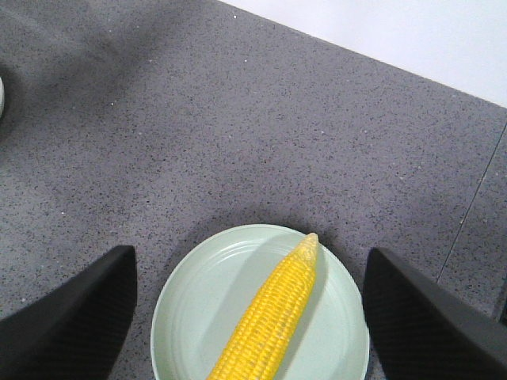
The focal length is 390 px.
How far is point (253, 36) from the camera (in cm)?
56.8
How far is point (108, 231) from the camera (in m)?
0.439
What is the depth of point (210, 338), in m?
0.371
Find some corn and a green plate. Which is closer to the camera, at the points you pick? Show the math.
Corn: pixel (254, 351), depth ~ 32.0 cm
Green plate: pixel (210, 289), depth ~ 39.1 cm
Compare the depths: 32.0 < 39.1
Closer to the camera: corn
